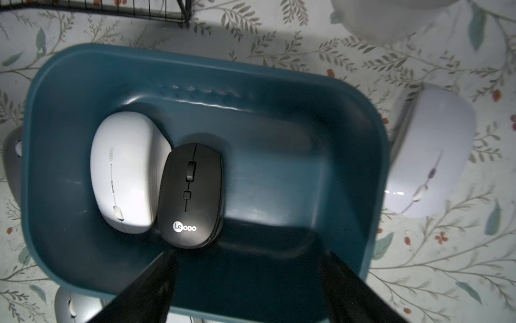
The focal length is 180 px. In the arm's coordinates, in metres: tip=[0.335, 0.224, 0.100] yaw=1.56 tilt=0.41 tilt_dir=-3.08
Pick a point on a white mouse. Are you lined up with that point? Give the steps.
White mouse: at (131, 148)
Spot straight below the gripper: (254, 207)
Error right in the image ≈ -0.106 m
Error up in the image ≈ 0.054 m
Image right, in the arm's axes = (cos(yaw), sin(yaw)) = (cos(1.56), sin(1.56)) = (0.011, 1.000)
Image up, in the arm's axes = (-sin(yaw), cos(yaw)) = (-1.000, 0.011)
Move = error right × image right + error up × image up = -0.106 × (0.011, 1.000) + 0.054 × (-1.000, 0.011) = (-0.055, -0.105) m
Goal = tip + move = (0.335, 0.224) + (-0.055, -0.105) = (0.280, 0.119) m
Distance to move = √((-0.055)² + (-0.105)²) = 0.119 m
Lined up (within 0.02 m)? 0.119 ≥ 0.02, so no
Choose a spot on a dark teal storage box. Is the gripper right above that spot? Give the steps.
Dark teal storage box: at (294, 129)
Spot straight below the gripper: (254, 207)
Error right in the image ≈ 0.037 m
Error up in the image ≈ 0.072 m
Image right, in the arm's axes = (cos(yaw), sin(yaw)) = (cos(1.56), sin(1.56)) = (0.011, 1.000)
Image up, in the arm's axes = (-sin(yaw), cos(yaw)) = (-1.000, 0.011)
Move = error right × image right + error up × image up = 0.037 × (0.011, 1.000) + 0.072 × (-1.000, 0.011) = (-0.072, 0.038) m
Goal = tip + move = (0.335, 0.224) + (-0.072, 0.038) = (0.263, 0.262) m
Distance to move = √((-0.072)² + 0.038²) = 0.081 m
Lined up (within 0.02 m)? 0.081 ≥ 0.02, so no
